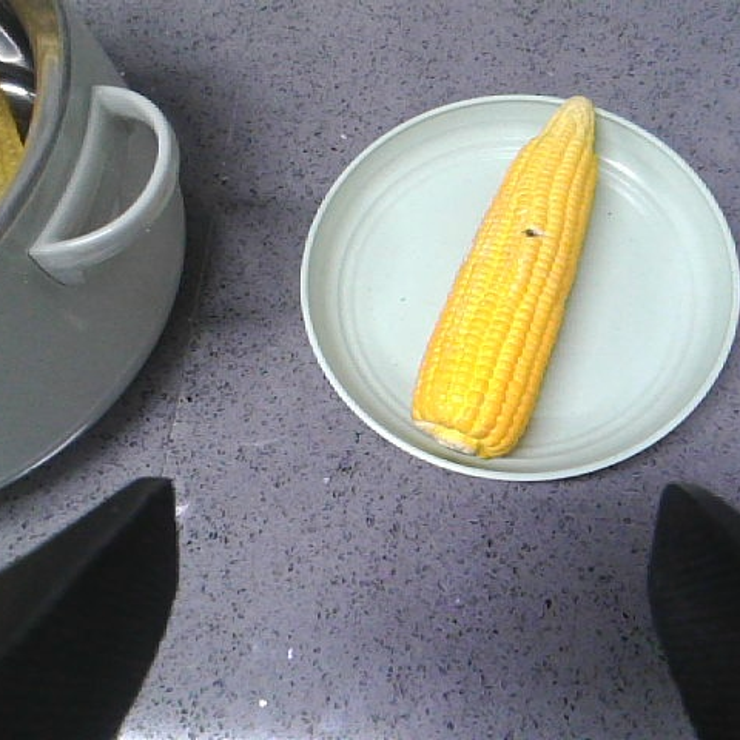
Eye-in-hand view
**Question:** Work out the vector from the gripper's fingertips to the corn, giving x, y, z in centimetres along the camera axes x forward, y right, z up.
**Answer:** (19.2, 2.8, 3.3)

